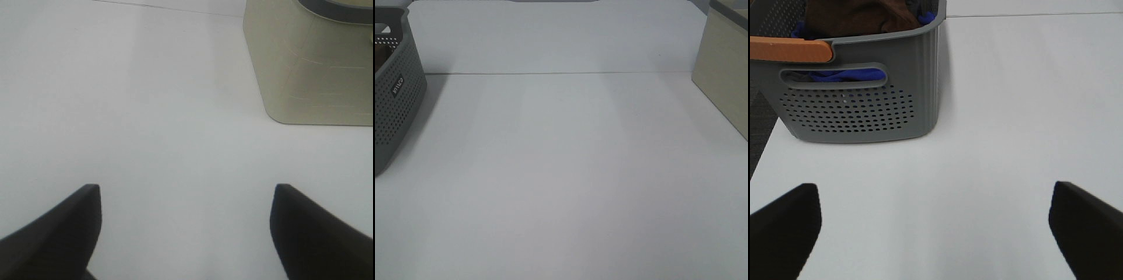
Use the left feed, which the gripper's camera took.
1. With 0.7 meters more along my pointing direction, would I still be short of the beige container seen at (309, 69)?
No.
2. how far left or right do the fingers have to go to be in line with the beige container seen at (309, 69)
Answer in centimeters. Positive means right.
+16.3
